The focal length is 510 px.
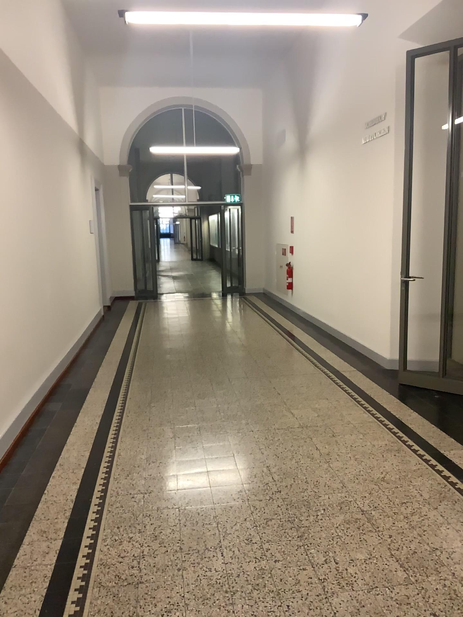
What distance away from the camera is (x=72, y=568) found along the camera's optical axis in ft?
7.87

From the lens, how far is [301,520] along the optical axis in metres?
2.74

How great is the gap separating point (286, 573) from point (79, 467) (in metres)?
1.65

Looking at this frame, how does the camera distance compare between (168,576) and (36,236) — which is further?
(36,236)

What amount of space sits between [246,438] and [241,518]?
3.46ft

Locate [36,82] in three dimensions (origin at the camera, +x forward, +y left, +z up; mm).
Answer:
(4781, 1806, 2043)

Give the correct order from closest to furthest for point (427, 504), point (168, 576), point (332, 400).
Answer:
point (168, 576) → point (427, 504) → point (332, 400)

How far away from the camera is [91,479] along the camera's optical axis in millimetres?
3236

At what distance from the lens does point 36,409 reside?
172 inches

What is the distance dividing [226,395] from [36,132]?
299 centimetres

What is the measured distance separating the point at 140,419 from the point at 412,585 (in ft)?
8.26

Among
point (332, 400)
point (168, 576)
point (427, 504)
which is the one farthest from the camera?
point (332, 400)

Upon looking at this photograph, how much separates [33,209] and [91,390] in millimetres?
1758

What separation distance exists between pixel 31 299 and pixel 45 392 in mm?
929

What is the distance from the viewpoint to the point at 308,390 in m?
4.86

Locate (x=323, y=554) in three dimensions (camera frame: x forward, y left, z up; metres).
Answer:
(2.46, -0.44, -1.21)

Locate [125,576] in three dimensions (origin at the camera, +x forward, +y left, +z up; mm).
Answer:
(2344, 479, -1250)

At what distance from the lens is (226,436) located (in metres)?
3.87

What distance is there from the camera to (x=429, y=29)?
4.63m

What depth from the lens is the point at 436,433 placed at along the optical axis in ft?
12.3

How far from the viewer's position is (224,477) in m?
3.23
